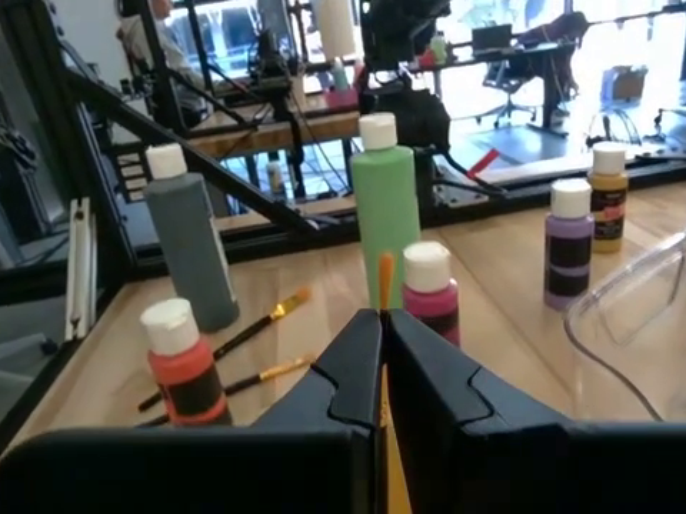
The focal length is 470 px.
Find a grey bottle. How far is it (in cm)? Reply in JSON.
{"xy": [176, 190], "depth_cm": 36.1}
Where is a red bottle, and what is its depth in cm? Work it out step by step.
Pixel: (180, 357)
Opposite edges: (154, 375), (211, 358)
Span in the image = sqrt((211 - 154)**2 + (375 - 358)**2) = 59 px
Actual span ~ 3.2 cm
Depth = focal length * actual span / span in the image = 470 * 3.2 / 59 = 25.5 cm
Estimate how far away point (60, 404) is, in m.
0.350
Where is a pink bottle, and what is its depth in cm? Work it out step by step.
Pixel: (430, 286)
Opposite edges: (402, 295), (456, 293)
Span in the image = sqrt((456 - 402)**2 + (295 - 293)**2) = 54 px
Actual span ~ 3.2 cm
Depth = focal length * actual span / span in the image = 470 * 3.2 / 54 = 27.9 cm
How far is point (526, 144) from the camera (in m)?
3.301
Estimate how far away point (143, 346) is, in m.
0.409
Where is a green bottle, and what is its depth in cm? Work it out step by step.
Pixel: (383, 164)
Opposite edges: (358, 213), (418, 208)
Span in the image = sqrt((418 - 358)**2 + (213 - 208)**2) = 60 px
Actual span ~ 4.7 cm
Depth = focal length * actual span / span in the image = 470 * 4.7 / 60 = 36.8 cm
